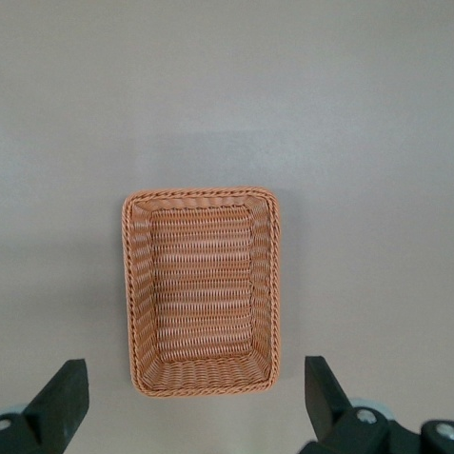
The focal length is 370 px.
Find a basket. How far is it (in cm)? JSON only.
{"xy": [201, 246], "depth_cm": 63.2}
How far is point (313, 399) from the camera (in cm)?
13.7
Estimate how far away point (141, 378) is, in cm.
61.7
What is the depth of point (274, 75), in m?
0.601
